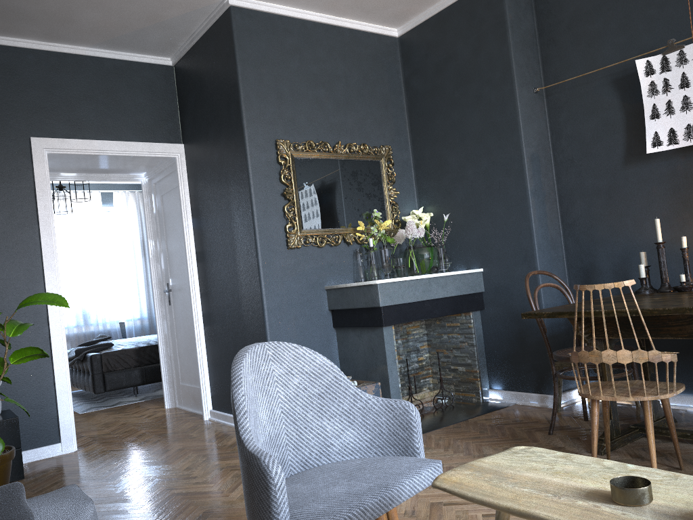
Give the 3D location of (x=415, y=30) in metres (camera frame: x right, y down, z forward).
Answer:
(0.55, -1.91, 4.79)

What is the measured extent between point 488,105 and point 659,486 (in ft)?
11.8

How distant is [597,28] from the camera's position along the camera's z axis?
3.86 m

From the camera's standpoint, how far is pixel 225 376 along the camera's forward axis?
4650 millimetres

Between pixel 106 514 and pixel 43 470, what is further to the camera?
pixel 43 470

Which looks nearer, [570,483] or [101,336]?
[570,483]

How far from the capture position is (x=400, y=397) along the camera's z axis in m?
3.95

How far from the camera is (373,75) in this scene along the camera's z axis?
15.7ft

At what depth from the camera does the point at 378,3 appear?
4.43m

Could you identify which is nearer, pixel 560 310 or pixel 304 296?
pixel 560 310

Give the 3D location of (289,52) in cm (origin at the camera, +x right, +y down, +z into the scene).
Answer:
(-41, -157, 434)

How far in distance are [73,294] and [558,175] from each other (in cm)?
707

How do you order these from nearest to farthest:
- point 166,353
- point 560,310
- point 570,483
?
point 570,483 → point 560,310 → point 166,353

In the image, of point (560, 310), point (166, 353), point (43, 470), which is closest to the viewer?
point (560, 310)

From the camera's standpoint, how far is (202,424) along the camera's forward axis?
4752mm

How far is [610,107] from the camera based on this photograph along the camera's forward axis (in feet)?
12.6

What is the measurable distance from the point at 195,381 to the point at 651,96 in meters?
4.07

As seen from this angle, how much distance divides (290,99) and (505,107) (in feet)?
4.96

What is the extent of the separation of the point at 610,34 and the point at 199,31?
2865 mm

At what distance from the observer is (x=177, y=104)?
5.01 meters

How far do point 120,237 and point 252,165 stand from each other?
18.8 ft

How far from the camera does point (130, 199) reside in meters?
9.21

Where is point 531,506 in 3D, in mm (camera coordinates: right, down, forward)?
(318, 406, 1030)
